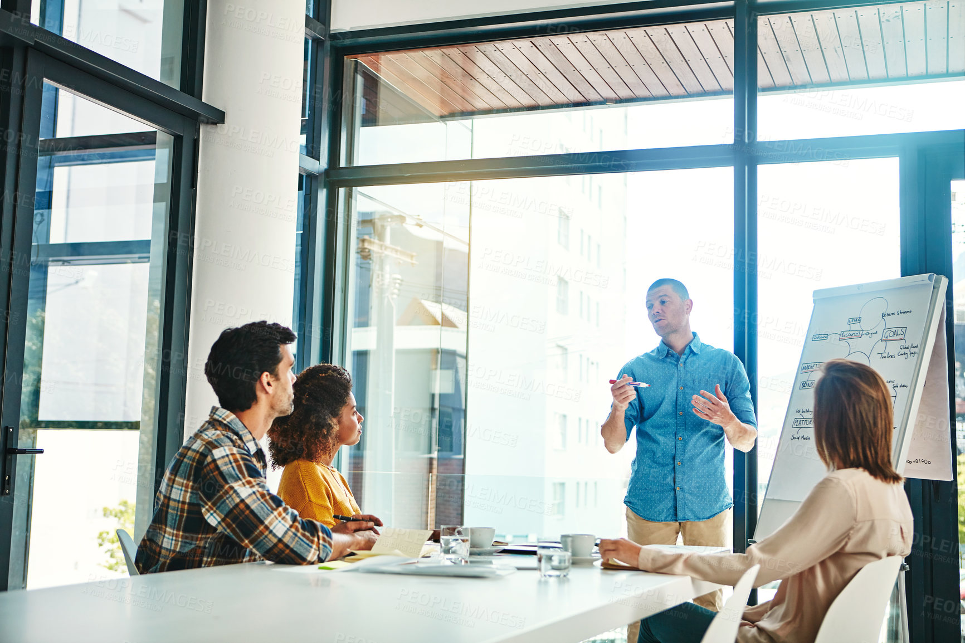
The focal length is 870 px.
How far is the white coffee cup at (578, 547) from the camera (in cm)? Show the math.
Edges: (560, 540), (595, 541)
Actual size ≈ 8.8 cm
Size in the image = √((595 - 560)² + (541 - 540)²) = 35 px
Distance from the camera = focal length × actual size / size in the image = 870 × 8.8 / 35 = 218.7 cm
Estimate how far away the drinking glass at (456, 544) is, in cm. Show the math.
Edges: (455, 525), (455, 563)
Actual size ≈ 9.4 cm
Size in the image = 563 - 525 = 38 px
Distance from the camera = focal length × actual size / size in the image = 870 × 9.4 / 38 = 215.2 cm
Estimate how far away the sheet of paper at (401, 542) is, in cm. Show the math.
Edges: (370, 551), (432, 531)
Actual size ≈ 16.5 cm
Size in the image = √((432 - 370)² + (551 - 531)²) = 65 px
Distance from the camera = focal length × actual size / size in the image = 870 × 16.5 / 65 = 220.8 cm
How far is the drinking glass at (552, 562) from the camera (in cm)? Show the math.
Edges: (537, 556), (571, 556)
Actual size ≈ 7.7 cm
Size in the image = 571 - 537 = 34 px
Distance from the camera = focal length × actual size / size in the image = 870 × 7.7 / 34 = 197.0 cm
